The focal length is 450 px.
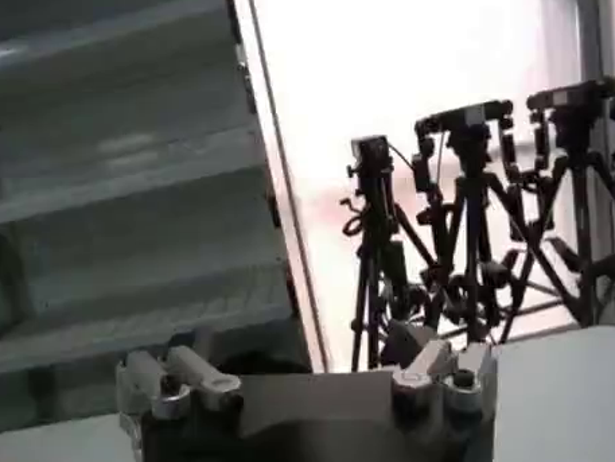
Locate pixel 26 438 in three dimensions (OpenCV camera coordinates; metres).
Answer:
(-0.371, 0.273, 0.563)

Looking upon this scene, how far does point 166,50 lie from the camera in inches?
46.92

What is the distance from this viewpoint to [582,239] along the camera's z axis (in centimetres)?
119.6

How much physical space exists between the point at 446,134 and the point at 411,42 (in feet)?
1.47

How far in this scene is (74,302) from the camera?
4.677 feet

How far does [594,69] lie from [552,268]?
2.559 ft

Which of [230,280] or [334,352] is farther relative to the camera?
[334,352]

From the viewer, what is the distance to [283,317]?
1046mm

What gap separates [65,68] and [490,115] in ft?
3.62

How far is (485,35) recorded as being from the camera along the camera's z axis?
1.53 m

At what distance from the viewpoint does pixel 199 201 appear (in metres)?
1.37

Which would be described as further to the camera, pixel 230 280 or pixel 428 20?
pixel 428 20

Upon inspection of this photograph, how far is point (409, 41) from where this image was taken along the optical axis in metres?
1.51

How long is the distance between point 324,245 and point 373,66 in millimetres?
620

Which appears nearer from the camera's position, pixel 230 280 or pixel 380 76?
pixel 230 280

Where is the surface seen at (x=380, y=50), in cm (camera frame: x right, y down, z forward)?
(24.0, -59.7, 149.9)

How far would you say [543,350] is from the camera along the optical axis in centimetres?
53.0

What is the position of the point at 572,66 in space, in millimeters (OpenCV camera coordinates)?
(912, -564, 1567)

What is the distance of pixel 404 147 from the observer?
1.54 m

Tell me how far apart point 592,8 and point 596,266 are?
932 mm

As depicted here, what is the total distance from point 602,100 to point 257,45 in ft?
3.16
